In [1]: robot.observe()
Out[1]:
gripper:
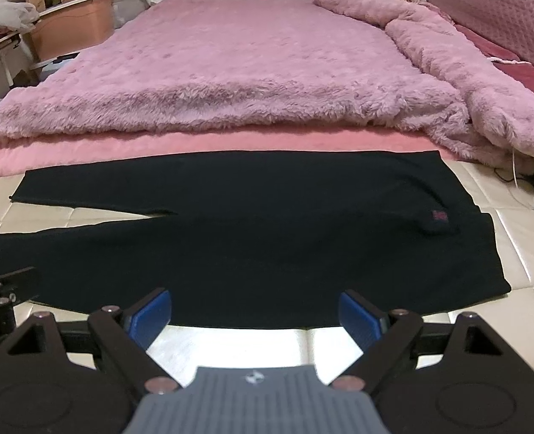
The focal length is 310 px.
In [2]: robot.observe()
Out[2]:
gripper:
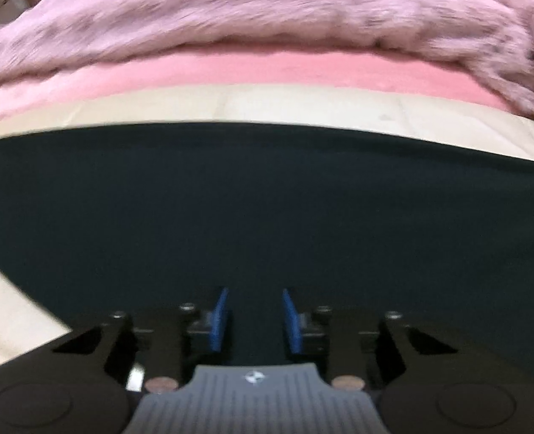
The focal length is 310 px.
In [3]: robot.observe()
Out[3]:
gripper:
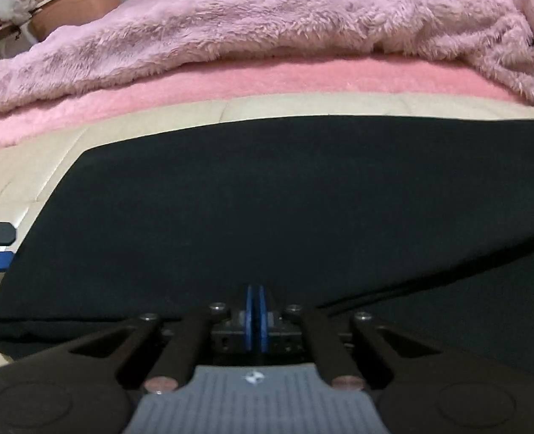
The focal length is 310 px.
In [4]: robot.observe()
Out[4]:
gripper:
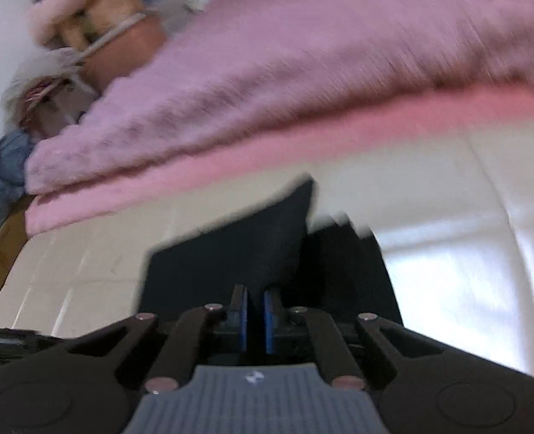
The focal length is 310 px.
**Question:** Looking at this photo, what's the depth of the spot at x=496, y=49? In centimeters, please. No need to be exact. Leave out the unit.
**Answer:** 31

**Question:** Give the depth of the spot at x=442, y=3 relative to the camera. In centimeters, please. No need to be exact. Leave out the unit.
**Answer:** 49

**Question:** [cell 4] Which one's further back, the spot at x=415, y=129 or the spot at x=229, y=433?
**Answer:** spot at x=415, y=129

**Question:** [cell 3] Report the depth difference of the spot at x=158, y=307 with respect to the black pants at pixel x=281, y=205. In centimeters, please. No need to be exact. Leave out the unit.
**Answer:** -3

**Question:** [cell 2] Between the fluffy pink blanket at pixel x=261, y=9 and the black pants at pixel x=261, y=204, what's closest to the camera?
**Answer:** black pants

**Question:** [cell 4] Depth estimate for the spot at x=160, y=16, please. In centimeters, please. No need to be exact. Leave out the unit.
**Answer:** 188

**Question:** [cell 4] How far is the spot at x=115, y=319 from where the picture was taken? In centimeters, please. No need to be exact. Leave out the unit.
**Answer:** 37

